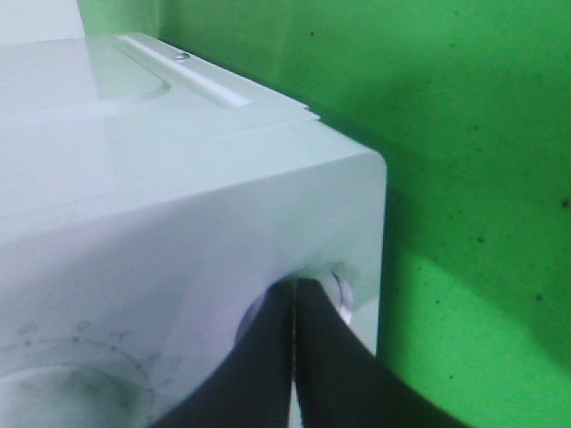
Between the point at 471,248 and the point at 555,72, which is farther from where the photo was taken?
the point at 471,248

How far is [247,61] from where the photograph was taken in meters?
0.202

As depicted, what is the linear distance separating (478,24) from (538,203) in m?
0.040

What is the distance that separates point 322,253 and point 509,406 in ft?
0.195

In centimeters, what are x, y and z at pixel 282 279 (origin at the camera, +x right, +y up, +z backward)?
(-0.1, -1.6, -11.6)

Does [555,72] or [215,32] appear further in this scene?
[215,32]

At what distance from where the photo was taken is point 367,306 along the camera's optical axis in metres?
0.135

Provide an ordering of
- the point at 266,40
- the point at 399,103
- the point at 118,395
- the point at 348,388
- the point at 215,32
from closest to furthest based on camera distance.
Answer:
1. the point at 348,388
2. the point at 118,395
3. the point at 399,103
4. the point at 266,40
5. the point at 215,32

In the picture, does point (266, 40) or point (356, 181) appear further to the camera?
point (266, 40)

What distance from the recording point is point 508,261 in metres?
0.107

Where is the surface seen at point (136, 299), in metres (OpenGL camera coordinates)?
(-0.031, -0.018, -0.098)

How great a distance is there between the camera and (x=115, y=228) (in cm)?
9.0

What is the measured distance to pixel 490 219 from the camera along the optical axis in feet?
0.354

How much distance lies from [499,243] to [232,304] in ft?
0.210

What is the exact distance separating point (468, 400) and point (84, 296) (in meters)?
0.103

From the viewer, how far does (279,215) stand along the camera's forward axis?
0.354 ft

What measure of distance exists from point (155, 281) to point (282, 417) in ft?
0.153

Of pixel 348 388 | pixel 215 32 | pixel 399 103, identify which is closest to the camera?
pixel 348 388

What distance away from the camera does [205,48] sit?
0.794 feet

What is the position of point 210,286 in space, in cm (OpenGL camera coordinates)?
(-1.7, -1.7, -10.6)

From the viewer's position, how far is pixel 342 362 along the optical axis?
0.270 feet

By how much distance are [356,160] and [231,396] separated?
0.216ft

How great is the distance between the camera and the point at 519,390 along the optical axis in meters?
0.113
